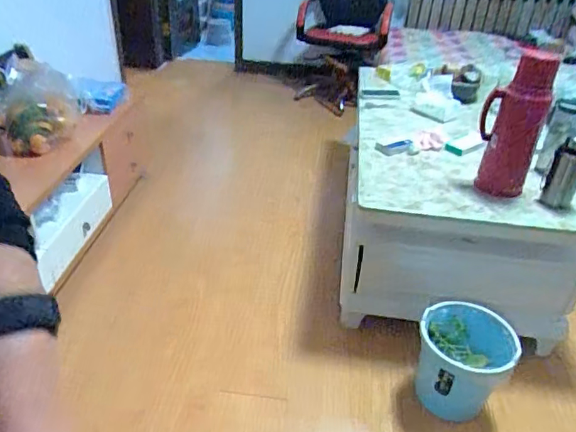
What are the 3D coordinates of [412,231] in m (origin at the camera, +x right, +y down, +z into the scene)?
(0.349, 0.043, 1.402)

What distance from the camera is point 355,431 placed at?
1307 millimetres

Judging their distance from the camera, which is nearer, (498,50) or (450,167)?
(450,167)

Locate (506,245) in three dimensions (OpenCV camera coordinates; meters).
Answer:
(0.602, 0.081, 1.394)

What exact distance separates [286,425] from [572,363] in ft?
2.910

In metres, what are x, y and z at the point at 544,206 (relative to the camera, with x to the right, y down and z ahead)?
(0.704, -0.027, 1.395)

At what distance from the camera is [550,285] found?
1.432 meters

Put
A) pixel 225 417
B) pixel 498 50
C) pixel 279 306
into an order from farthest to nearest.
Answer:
pixel 498 50
pixel 279 306
pixel 225 417

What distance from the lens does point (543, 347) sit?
4.991 ft

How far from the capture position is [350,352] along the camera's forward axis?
148.6cm

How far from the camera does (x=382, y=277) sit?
4.949ft

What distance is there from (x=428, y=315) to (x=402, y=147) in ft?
1.771

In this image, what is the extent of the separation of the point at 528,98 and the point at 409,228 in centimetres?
45.5

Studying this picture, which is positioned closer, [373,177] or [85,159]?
[373,177]

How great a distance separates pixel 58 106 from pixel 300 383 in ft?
3.672

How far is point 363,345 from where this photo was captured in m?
1.494

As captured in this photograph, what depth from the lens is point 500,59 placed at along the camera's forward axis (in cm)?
252.3

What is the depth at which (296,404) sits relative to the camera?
1.362 meters

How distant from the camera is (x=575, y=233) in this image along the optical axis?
1.340m

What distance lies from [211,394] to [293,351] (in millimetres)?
276

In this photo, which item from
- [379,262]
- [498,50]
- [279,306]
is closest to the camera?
[379,262]

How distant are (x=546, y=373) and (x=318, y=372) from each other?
2.271 ft

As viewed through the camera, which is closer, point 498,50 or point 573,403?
point 573,403
